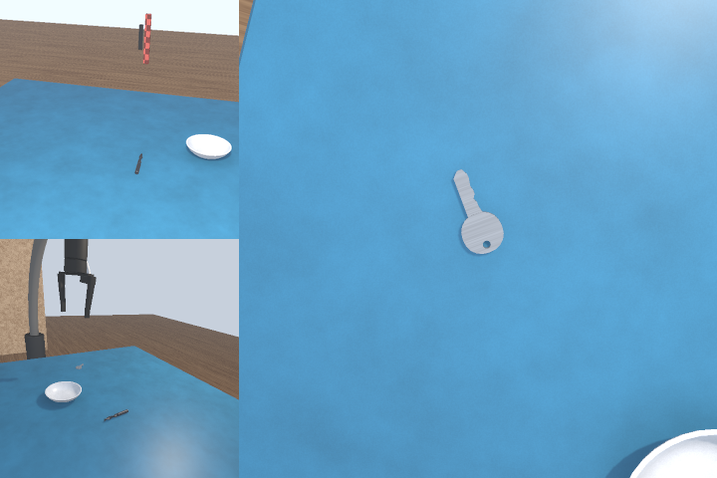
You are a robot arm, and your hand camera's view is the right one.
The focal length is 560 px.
Q1. Tell me how far into the scene the key at column 477, row 220 sits, measured from the camera.
A1. 27.8 centimetres.

Q2. I want to know how far pixel column 554, row 360 is from the camera.
A2. 29.2 centimetres.

Q3. Can you tell if pixel column 652, row 15 is more than 20 centimetres away from the camera? (yes/no)
A3. Yes.

Q4. Can you tell how far pixel column 531, row 459 is from the camera?
A4. 30.0 centimetres.

